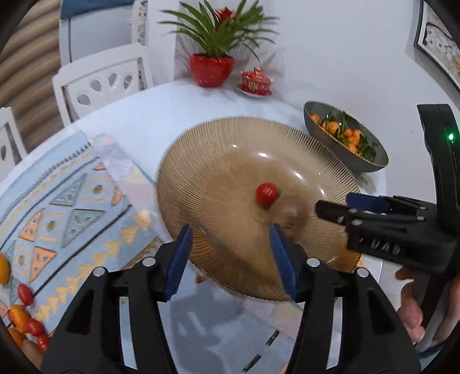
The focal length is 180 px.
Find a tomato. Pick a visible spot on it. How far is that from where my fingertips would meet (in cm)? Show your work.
Where the fingertips would meet: pixel (229, 230), depth ≈ 13.1 cm
Tomato: pixel (267, 192), depth ≈ 24.4 cm
Ahead = object depth - fingertip depth = 24.4 - 13.1 = 11.3 cm
Right of the fingertips ≈ 5.2 cm
Down from the fingertips ≈ -2.3 cm
Straight-line distance = sqrt(ahead^2 + right^2 + down^2) = sqrt(11.3^2 + 5.2^2 + (-2.3)^2) = 12.6 cm
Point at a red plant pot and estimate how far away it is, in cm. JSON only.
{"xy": [210, 72], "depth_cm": 48.1}
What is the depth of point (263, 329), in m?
0.136
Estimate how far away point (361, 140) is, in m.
0.357
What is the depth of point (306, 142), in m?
0.283
